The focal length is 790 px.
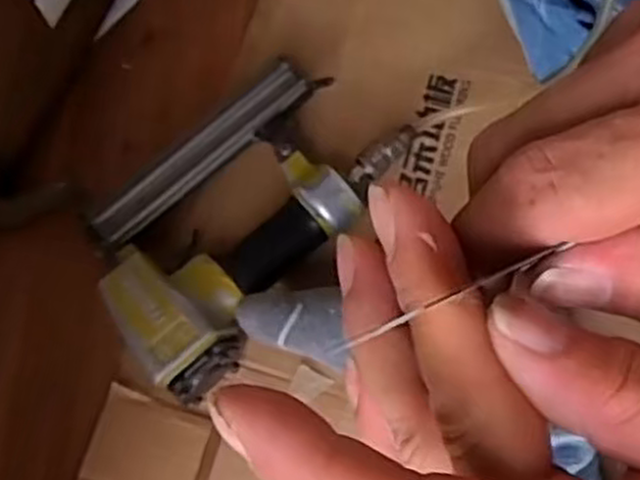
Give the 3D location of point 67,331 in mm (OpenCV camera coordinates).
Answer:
(-219, 79, 676)

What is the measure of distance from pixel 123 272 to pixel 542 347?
446 millimetres

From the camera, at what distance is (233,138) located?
62.1cm

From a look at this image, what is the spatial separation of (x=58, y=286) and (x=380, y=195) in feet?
1.861

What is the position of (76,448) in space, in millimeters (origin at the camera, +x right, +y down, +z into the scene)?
(-203, 174, 654)

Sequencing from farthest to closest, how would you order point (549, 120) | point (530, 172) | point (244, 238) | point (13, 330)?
point (13, 330), point (244, 238), point (549, 120), point (530, 172)

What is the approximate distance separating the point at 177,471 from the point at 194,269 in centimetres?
15.0

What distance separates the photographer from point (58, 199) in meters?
0.625

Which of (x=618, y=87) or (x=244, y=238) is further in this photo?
(x=244, y=238)

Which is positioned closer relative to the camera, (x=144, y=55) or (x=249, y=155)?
(x=249, y=155)

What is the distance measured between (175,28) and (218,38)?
40mm

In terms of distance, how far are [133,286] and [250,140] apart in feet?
0.486

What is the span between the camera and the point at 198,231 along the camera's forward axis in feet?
1.989

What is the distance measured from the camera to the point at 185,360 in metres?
0.544

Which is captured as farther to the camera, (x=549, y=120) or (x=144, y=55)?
(x=144, y=55)

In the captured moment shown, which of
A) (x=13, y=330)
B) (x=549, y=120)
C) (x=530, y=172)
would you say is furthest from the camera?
(x=13, y=330)

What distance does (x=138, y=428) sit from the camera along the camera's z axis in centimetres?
59.3

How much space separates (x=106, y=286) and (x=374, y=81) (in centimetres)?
27.4

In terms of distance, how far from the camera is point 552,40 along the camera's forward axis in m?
0.530

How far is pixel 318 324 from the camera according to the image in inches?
20.52

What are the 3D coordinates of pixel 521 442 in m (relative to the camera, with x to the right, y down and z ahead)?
(0.042, 0.043, 0.166)

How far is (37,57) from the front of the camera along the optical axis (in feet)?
2.288

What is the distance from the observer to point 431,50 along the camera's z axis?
2.166ft
